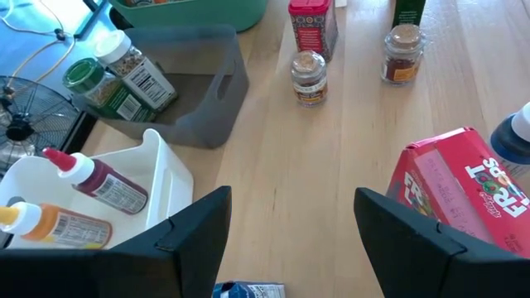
If the camera fired its flash, would the white cap near (113, 45) catch less of that light than the small blue-capped bottle near (510, 136)?
yes
If both were the same real size, which would look bigger in the photo: the white cap near (113, 45) or the small blue-capped bottle near (510, 136)?
the small blue-capped bottle
Asked to hand over the right-hand one of the two as seen in the picture, which would you give, the white cap near (113, 45) or the small blue-capped bottle near (510, 136)?
the small blue-capped bottle
Which way should I slide the picture under the crop box to centre the small blue-capped bottle near (510, 136), left or right?
left
If y coordinates were measured upward from the bottom edge of the photo, which of the white cap near (113, 45) or the small blue-capped bottle near (510, 136) would have the larger y?
the white cap
When a scanner sweeps this picture from top to bottom, does it reach the small blue-capped bottle near (510, 136) later than the white cap near (113, 45)?
yes
